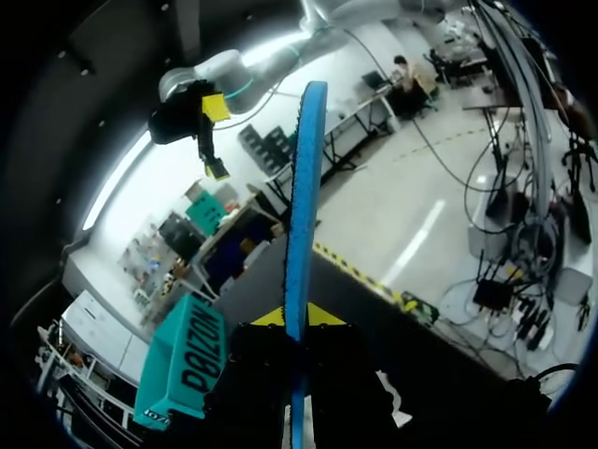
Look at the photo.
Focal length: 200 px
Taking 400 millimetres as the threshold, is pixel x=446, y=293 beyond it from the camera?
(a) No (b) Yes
(b) Yes
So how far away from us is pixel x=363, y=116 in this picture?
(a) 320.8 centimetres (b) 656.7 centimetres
(a) 320.8 centimetres
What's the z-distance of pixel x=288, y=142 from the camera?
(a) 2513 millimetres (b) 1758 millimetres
(a) 2513 millimetres
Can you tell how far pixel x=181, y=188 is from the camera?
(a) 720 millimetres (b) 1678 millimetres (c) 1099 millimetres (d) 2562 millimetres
(d) 2562 millimetres
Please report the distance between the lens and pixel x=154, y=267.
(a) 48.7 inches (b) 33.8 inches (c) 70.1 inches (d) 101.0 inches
(d) 101.0 inches
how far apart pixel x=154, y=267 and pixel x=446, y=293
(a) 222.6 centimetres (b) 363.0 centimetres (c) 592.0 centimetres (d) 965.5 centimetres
(b) 363.0 centimetres
